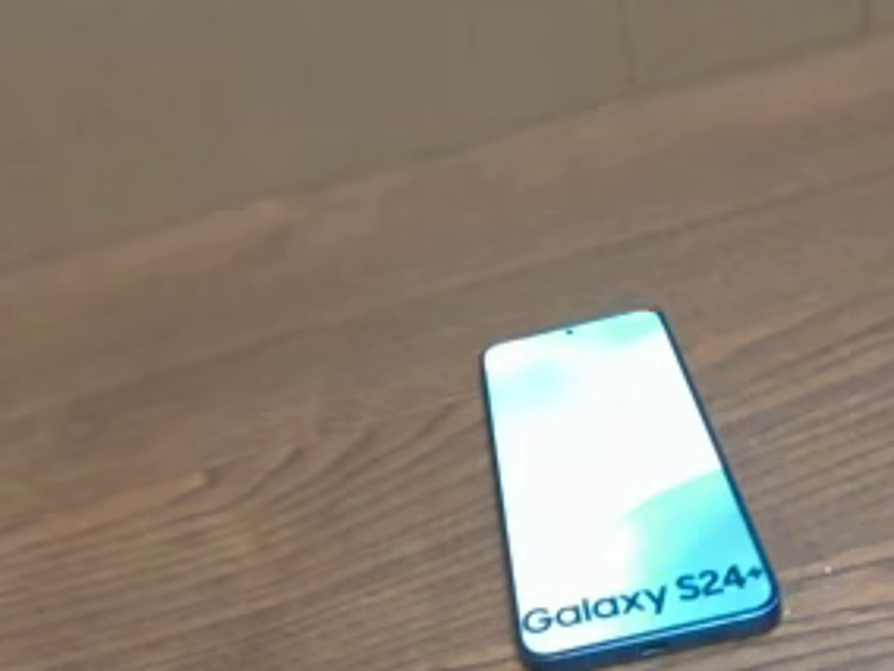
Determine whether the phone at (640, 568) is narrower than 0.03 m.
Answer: no
